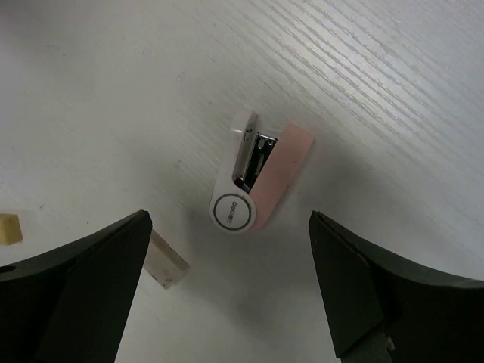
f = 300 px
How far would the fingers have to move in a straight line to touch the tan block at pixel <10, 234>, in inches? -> That's about 7.8 inches.
